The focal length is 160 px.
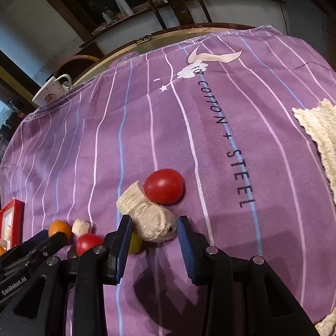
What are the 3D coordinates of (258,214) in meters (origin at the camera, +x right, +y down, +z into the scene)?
(0.076, 0.036, 0.112)

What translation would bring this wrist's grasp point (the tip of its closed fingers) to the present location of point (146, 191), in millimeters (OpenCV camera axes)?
(-6, -25, 6)

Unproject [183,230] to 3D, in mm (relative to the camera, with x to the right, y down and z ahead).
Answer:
(10, 38, 93)

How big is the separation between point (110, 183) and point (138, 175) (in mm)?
38

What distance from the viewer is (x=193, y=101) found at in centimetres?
17.8

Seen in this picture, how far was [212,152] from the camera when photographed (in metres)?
0.144

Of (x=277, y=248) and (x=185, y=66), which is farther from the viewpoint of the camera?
(x=185, y=66)

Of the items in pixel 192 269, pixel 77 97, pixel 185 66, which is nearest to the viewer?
pixel 192 269

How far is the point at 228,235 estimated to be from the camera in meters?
0.112

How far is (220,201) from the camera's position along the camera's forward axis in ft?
0.411

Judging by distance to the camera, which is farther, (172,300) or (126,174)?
(126,174)

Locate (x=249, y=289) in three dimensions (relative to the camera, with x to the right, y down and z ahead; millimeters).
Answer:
(38, 52, 48)

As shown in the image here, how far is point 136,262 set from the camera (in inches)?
4.93

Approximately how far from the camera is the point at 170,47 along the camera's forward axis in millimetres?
307

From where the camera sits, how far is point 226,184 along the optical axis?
0.129m

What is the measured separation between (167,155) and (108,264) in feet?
0.401

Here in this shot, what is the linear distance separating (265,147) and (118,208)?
0.150 m

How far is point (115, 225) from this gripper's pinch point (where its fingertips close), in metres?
0.051

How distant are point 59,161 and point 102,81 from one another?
0.212m

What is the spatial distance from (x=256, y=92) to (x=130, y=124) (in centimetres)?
17.6

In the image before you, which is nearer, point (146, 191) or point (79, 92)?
point (146, 191)

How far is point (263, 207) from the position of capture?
112 millimetres

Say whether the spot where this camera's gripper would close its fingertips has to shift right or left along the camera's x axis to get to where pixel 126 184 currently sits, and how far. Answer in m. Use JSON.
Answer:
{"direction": "left", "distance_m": 0.034}

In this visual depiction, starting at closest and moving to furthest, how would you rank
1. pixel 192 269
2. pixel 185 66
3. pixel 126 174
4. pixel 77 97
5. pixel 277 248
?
pixel 192 269, pixel 277 248, pixel 126 174, pixel 185 66, pixel 77 97

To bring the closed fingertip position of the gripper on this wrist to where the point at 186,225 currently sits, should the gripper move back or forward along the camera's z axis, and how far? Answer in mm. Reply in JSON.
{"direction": "back", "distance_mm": 29}

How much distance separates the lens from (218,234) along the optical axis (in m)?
0.115

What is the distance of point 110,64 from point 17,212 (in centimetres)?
50.9
